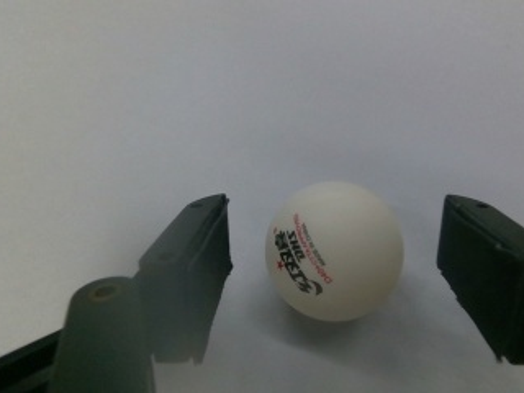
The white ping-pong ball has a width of 38 mm.
